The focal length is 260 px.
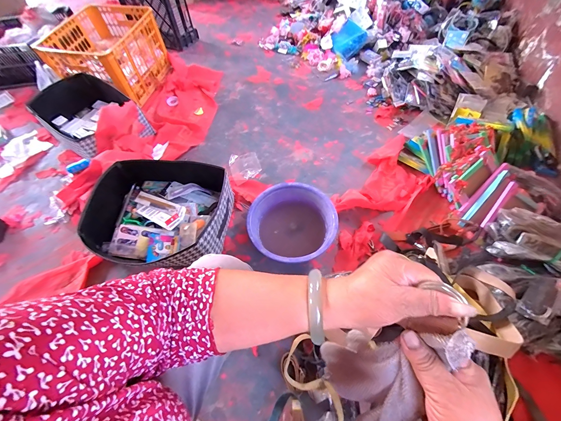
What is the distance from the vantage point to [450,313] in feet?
0.72

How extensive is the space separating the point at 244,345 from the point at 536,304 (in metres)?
0.78

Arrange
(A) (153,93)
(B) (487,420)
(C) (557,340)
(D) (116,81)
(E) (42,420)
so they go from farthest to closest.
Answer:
(A) (153,93)
(D) (116,81)
(C) (557,340)
(B) (487,420)
(E) (42,420)

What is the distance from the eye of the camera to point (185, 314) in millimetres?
272

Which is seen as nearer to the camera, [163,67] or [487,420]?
[487,420]

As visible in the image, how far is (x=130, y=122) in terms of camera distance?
1088 mm

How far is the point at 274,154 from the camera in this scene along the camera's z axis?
1.15 m

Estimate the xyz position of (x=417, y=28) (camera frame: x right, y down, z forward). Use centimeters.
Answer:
(85.0, -112.4, 159.2)

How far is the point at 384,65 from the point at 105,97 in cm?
152.4

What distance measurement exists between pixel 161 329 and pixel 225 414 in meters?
0.58

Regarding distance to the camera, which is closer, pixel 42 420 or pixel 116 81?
pixel 42 420

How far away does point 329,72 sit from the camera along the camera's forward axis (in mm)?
1440

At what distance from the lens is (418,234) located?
87.8 centimetres

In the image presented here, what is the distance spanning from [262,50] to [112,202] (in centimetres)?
126.9

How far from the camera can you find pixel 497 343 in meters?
0.58

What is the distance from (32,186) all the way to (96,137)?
0.49 meters

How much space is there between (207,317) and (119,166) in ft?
2.84

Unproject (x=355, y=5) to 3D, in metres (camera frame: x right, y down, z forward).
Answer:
(0.447, -1.217, 1.530)

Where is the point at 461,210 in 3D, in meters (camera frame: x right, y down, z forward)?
(0.595, 0.002, 0.843)

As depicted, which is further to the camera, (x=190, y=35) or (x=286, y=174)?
(x=190, y=35)

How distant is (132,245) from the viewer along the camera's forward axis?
2.825ft

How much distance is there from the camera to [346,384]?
0.28 meters

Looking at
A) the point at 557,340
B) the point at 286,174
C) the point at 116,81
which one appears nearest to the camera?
the point at 557,340
